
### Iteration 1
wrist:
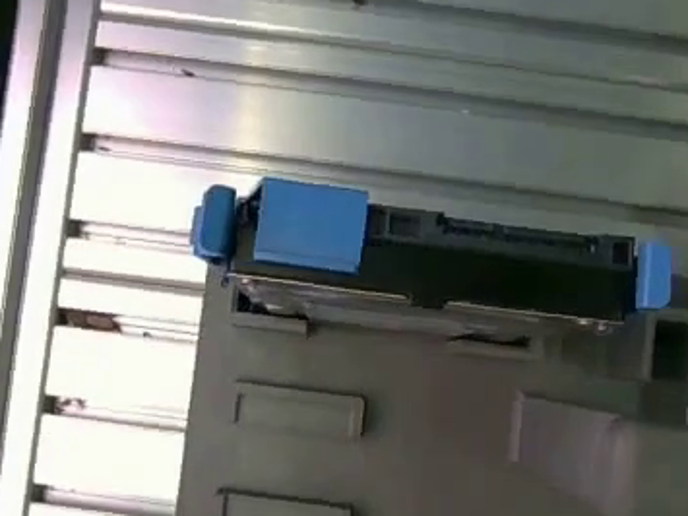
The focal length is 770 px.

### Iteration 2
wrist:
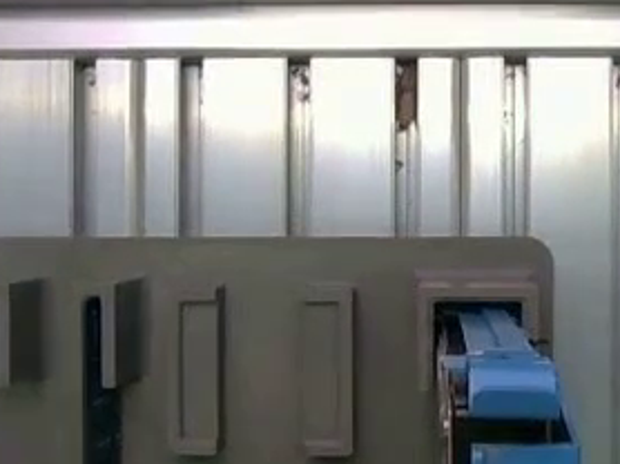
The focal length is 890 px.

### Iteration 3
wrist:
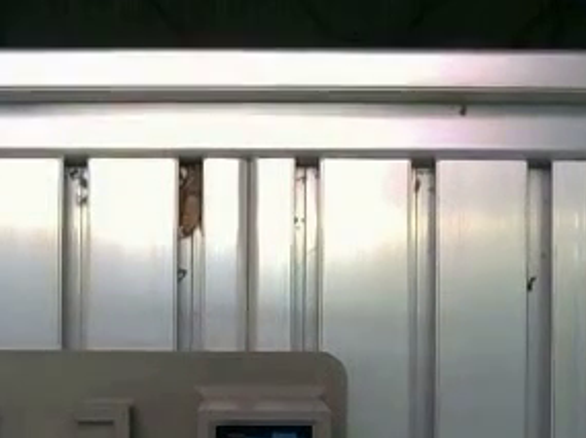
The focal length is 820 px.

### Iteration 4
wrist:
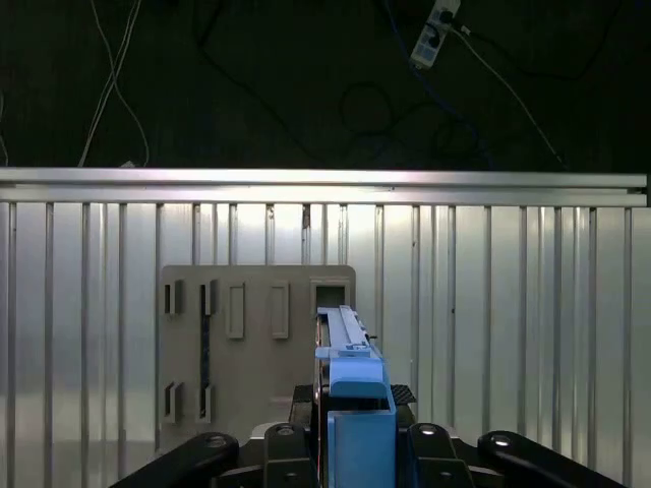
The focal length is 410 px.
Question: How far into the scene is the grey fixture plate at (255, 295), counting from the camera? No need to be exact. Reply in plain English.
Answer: About 425 mm from the camera.

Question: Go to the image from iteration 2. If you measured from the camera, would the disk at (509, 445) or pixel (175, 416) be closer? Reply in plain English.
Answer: The disk at (509, 445) sits closer.

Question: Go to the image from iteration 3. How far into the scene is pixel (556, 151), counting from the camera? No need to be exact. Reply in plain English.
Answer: The camera is 287 mm from pixel (556, 151).

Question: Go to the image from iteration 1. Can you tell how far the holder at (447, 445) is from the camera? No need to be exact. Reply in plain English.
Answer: That's 329 mm.

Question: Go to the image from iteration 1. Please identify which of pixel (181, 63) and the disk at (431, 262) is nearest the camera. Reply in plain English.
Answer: The disk at (431, 262) is in front.

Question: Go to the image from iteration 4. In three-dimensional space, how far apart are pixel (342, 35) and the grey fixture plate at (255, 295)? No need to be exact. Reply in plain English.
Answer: It comes to 1089 mm.

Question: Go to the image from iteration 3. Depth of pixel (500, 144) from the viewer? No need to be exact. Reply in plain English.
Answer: Around 286 mm.

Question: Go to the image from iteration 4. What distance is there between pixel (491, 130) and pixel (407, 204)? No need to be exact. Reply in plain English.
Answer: Somewhere around 980 mm.

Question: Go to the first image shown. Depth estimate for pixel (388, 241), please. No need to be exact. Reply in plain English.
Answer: Pixel (388, 241) sits about 191 mm away.

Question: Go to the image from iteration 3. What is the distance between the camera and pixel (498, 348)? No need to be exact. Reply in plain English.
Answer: 280 mm from the camera.

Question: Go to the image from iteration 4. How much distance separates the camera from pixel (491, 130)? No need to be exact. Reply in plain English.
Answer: 1256 mm or so.

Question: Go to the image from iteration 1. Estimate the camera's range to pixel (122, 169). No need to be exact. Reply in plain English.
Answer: I'd say 347 mm.

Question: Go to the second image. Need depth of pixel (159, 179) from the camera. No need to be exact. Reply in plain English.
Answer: Around 336 mm.

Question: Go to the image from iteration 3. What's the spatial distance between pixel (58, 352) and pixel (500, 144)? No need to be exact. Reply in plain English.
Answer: I'd say 165 mm.

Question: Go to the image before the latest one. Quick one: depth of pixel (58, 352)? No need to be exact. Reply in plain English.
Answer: Depth: 264 mm.

